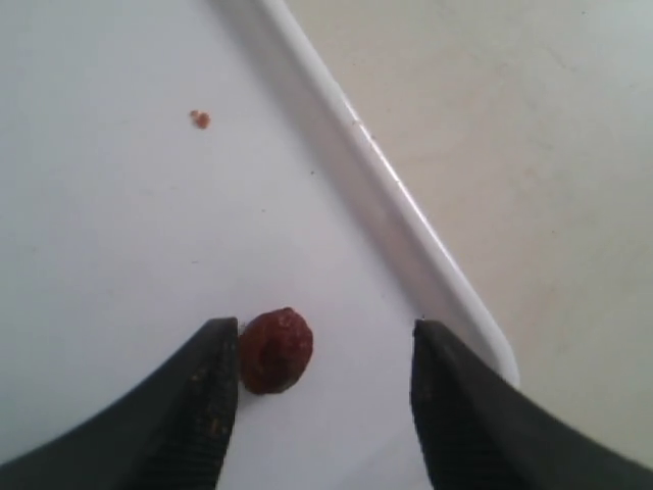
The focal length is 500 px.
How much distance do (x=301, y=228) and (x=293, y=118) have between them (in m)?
0.038

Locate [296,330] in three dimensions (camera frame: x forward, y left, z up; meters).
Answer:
(0.153, 0.009, -0.033)

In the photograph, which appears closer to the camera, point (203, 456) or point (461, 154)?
point (203, 456)

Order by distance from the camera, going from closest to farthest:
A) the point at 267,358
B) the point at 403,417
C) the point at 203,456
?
1. the point at 203,456
2. the point at 267,358
3. the point at 403,417

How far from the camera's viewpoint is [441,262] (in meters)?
0.169

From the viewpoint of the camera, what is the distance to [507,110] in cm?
18.1

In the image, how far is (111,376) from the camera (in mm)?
162

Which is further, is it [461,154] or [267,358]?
[461,154]

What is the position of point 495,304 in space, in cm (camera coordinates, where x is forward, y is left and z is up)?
(17.5, -5.9, -2.9)

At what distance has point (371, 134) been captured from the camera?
0.174 meters

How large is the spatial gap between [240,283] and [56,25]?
0.340 ft

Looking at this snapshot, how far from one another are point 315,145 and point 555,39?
3.79 inches

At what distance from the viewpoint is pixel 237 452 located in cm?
16.5

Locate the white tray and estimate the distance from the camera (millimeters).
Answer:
[93, 226], 164 millimeters

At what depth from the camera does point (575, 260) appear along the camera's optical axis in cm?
18.0

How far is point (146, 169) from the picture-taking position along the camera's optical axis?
166 millimetres

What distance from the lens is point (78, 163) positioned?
16.4 centimetres

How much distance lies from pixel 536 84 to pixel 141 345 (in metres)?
0.163
